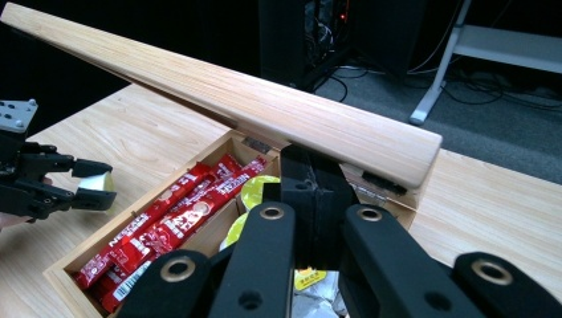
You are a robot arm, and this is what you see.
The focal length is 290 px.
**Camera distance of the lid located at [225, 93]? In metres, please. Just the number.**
0.096

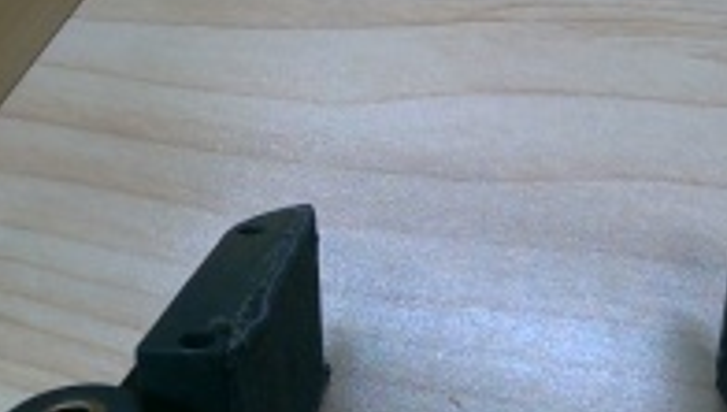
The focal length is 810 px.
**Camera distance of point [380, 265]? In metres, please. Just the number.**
0.115

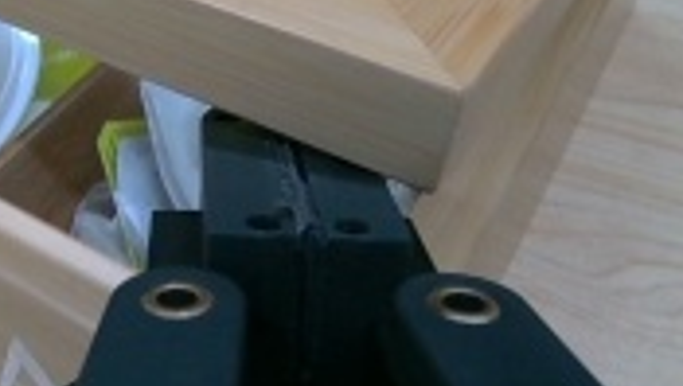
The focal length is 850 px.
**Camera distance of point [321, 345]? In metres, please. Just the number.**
0.082

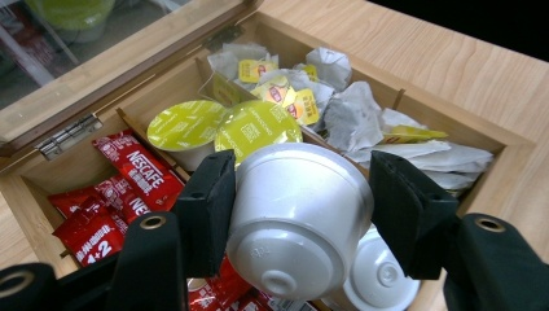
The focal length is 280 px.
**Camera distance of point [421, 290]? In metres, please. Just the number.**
0.124

